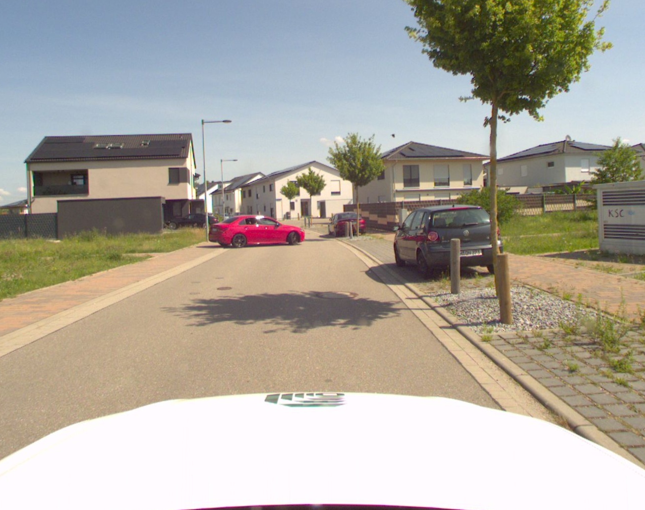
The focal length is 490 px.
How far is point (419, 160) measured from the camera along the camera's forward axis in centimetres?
4651

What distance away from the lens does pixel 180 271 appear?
12614mm

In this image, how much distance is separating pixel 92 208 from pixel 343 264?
31.9 metres

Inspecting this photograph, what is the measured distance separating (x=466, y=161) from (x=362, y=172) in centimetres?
2608

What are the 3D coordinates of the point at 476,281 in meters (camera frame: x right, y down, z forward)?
(2.75, 0.44, 9.06)

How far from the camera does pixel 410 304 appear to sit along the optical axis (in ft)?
25.3

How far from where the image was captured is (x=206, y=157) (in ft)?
84.1

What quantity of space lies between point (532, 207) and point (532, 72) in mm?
27907

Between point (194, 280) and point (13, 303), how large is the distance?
368 cm

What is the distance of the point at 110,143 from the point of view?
4411 cm

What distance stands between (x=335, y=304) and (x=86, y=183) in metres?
42.7

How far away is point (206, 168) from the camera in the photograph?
25.7m

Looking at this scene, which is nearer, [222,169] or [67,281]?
[67,281]

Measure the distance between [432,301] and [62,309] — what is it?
5.73 m

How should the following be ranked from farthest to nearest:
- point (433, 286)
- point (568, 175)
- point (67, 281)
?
point (568, 175), point (67, 281), point (433, 286)

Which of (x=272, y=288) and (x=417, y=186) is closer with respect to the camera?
(x=272, y=288)

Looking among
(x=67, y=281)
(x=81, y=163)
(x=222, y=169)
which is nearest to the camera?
(x=67, y=281)

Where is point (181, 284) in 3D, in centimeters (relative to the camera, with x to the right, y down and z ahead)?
(-296, 58, 1015)

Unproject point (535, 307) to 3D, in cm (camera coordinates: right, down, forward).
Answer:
(276, 65, 665)

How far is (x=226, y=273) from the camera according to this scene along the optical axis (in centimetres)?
1198

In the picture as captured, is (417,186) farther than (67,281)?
Yes

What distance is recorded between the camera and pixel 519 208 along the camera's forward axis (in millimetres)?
28078

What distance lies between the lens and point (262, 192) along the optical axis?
251 ft
